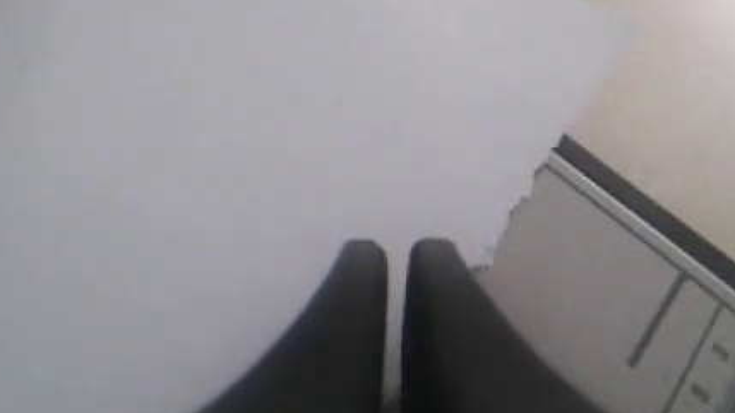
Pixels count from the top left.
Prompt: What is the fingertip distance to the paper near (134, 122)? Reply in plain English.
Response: The paper near (134, 122) sits 6.3 centimetres from the gripper's fingertips.

